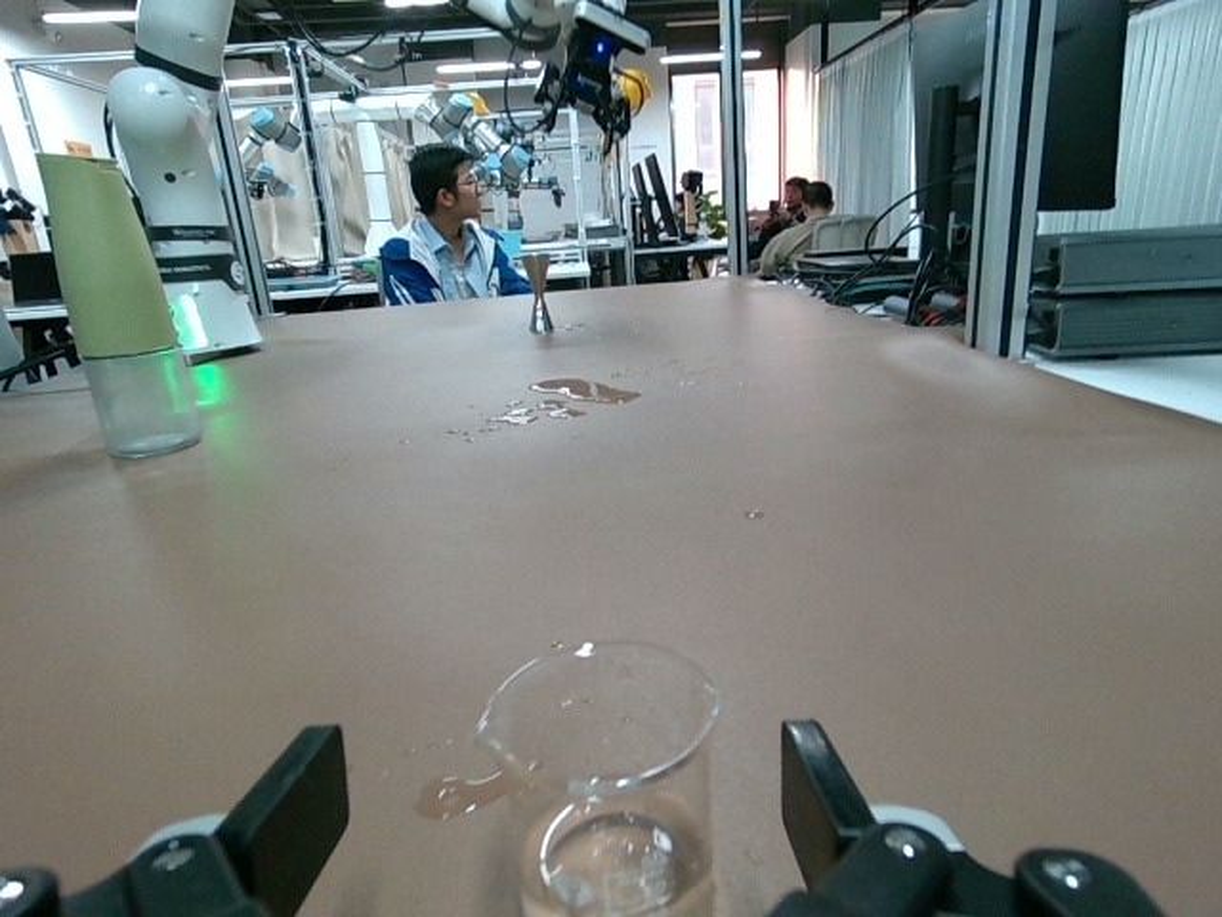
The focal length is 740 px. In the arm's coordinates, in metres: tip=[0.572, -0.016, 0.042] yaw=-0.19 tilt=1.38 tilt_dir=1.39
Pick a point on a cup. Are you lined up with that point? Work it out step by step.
Cup: pixel (600, 726)
Spot straight below the gripper: (582, 899)
Offset right in the image: about 0.004 m
Offset up in the image: about 0.066 m
Image right, in the arm's axes = (cos(yaw), sin(yaw)) = (cos(-0.19), sin(-0.19)) = (0.982, -0.189)
Image up, in the arm's axes = (-sin(yaw), cos(yaw)) = (0.189, 0.982)
Move = offset right * image right + offset up * image up = 0.004 * (0.982, -0.189) + 0.066 * (0.189, 0.982) = (0.016, 0.064) m
Target = tip + move = (0.572, -0.016) + (0.016, 0.064) = (0.588, 0.048) m
Distance to move = sqrt(0.016^2 + 0.064^2) = 0.066 m
Lined up (within 0.02 m)? 0.066 >= 0.02, so no
